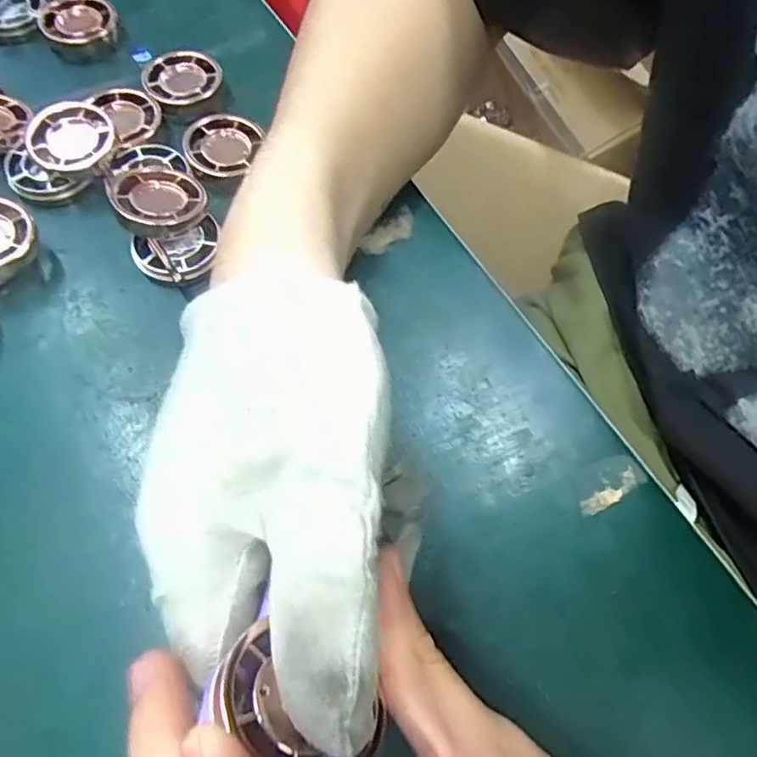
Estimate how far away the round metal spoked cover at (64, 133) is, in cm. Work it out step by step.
Edge pixels: (23, 139), (116, 139)
Real size ≈ 4.2 cm
Size in pixels = 116 - 23 = 93 px
Focal length ≈ 640 px
Depth = focal length · real size / size in pixels = 640 · 4.2 / 93 = 28.9 cm
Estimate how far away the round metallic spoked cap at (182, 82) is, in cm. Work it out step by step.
Edge pixels: (141, 79), (223, 79)
Real size ≈ 4.2 cm
Size in pixels = 223 - 141 = 82 px
Depth = focal length · real size / size in pixels = 640 · 4.2 / 82 = 32.8 cm
